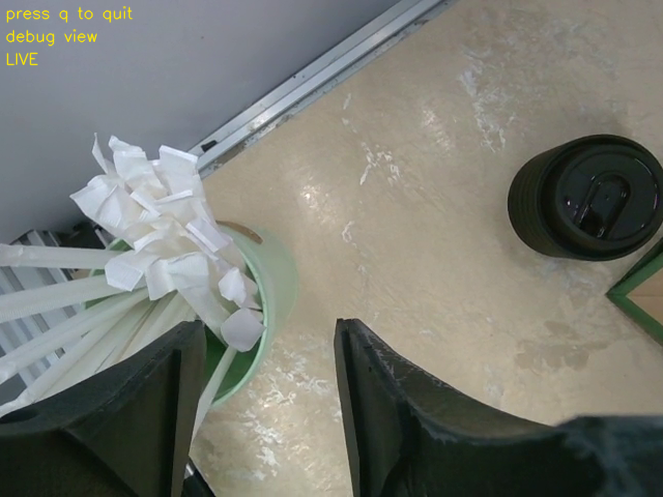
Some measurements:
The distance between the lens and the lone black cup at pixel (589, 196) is 30.1 cm.
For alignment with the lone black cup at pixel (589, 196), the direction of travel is right.
